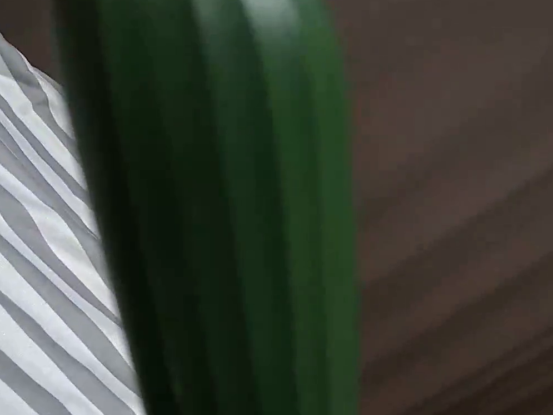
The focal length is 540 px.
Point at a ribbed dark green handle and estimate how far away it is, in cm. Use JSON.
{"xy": [205, 88], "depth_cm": 5.5}
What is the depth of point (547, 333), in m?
1.290
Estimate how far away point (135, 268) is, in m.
0.062
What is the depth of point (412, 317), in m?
1.247
